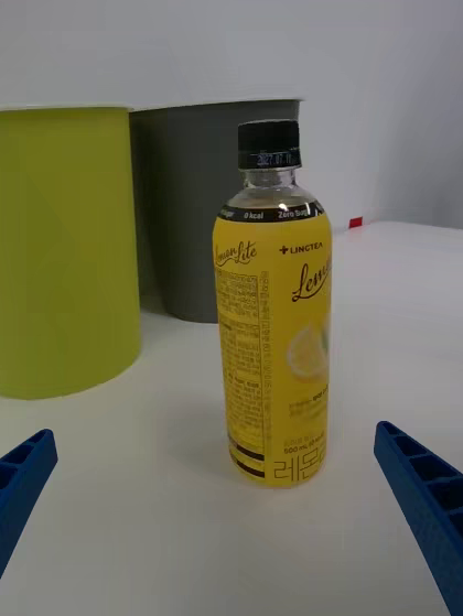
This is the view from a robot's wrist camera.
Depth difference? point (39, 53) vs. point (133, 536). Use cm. 20.8 centimeters
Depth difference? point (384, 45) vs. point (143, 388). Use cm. 36.3 centimeters
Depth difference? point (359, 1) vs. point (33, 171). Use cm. 38.9 centimeters
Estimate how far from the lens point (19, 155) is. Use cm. 28.7 centimeters
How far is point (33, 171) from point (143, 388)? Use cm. 19.4 centimeters
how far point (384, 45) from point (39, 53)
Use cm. 57.3 centimeters
